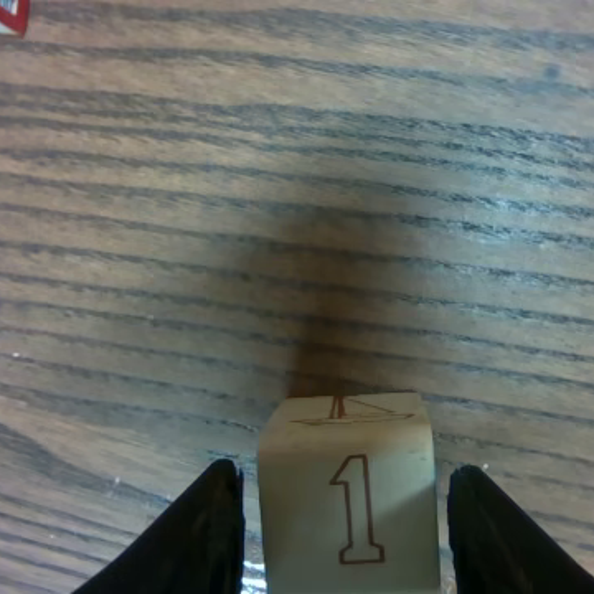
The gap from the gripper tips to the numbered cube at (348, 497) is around 11 millimeters.
